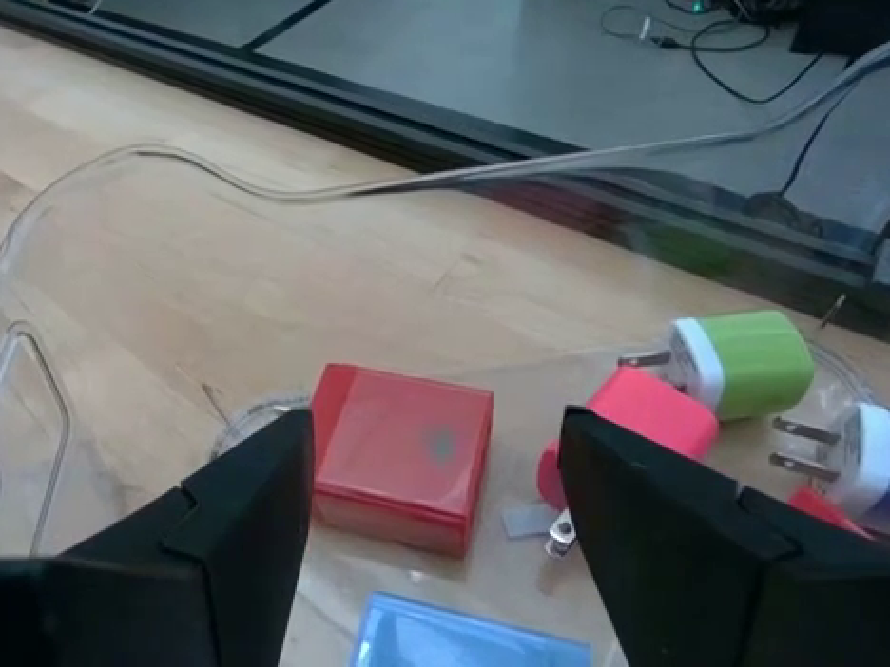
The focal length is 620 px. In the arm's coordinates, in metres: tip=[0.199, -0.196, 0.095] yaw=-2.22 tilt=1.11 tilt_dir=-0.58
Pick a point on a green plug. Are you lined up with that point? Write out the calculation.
Green plug: pixel (744, 360)
Spot straight below the gripper: (456, 609)
Error right in the image ~ 0.089 m
Error up in the image ~ 0.054 m
Image right, in the arm's axes = (cos(yaw), sin(yaw)) = (cos(-2.22), sin(-2.22)) = (-0.605, -0.797)
Image up, in the arm's axes = (-sin(yaw), cos(yaw)) = (0.797, -0.605)
Move = error right * image right + error up * image up = 0.089 * (-0.605, -0.797) + 0.054 * (0.797, -0.605) = (-0.011, -0.104) m
Goal = tip + move = (0.199, -0.196) + (-0.011, -0.104) = (0.188, -0.300) m
Length of the move = sqrt((-0.011)**2 + (-0.104)**2) = 0.105 m
Lined up (within 0.02 m)? 0.105 >= 0.02, so no
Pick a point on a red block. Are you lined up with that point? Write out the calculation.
Red block: pixel (402, 466)
Spot straight below the gripper: (456, 609)
Error right in the image ~ -0.012 m
Error up in the image ~ 0.031 m
Image right, in the arm's axes = (cos(yaw), sin(yaw)) = (cos(-2.22), sin(-2.22)) = (-0.605, -0.797)
Image up, in the arm's axes = (-sin(yaw), cos(yaw)) = (0.797, -0.605)
Move = error right * image right + error up * image up = -0.012 * (-0.605, -0.797) + 0.031 * (0.797, -0.605) = (0.032, -0.009) m
Goal = tip + move = (0.199, -0.196) + (0.032, -0.009) = (0.231, -0.205) m
Length of the move = sqrt(0.032**2 + (-0.009)**2) = 0.033 m
Lined up (within 0.02 m)? 0.033 >= 0.02, so no
